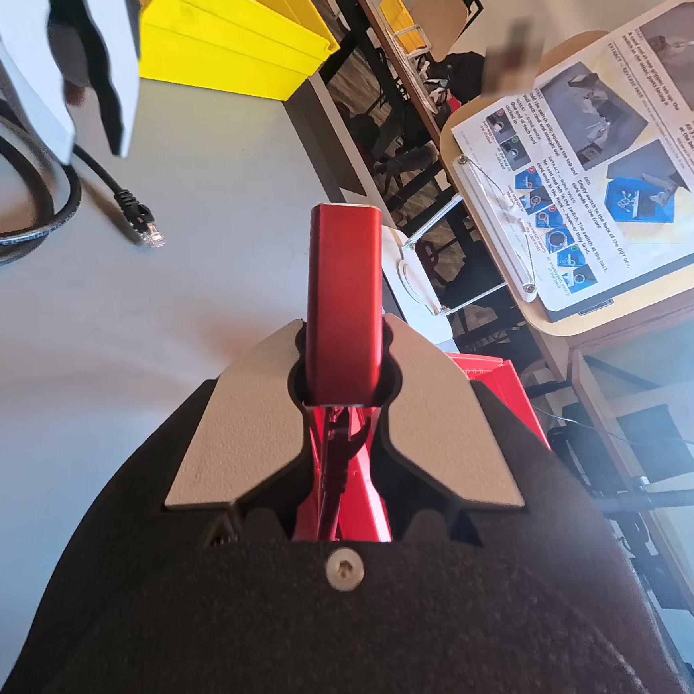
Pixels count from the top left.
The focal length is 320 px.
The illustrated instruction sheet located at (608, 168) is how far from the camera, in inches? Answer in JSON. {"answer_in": 15.4}
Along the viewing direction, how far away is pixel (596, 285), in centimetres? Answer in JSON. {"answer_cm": 39.7}
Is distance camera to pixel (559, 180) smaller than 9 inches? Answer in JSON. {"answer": false}
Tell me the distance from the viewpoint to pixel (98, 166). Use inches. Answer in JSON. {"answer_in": 8.2}
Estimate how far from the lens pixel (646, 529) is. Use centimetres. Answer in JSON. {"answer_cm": 153.9}
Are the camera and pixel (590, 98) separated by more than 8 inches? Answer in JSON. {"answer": true}
